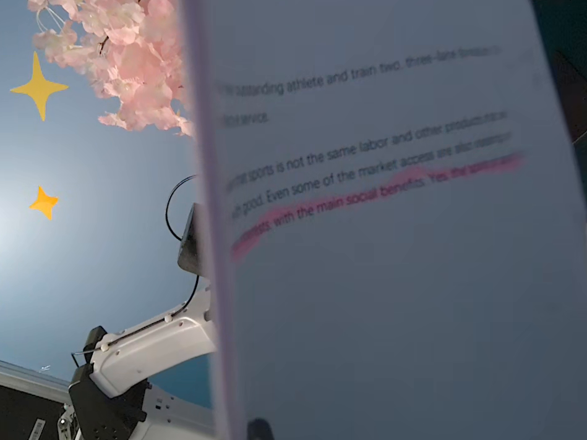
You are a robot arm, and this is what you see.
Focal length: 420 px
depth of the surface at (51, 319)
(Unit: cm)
85.9cm
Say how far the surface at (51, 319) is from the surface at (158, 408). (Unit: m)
0.449m
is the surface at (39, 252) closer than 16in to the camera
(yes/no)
no
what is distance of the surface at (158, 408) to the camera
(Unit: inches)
22.6in
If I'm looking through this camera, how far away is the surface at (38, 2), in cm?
36.8cm
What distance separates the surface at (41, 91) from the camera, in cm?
71.7cm
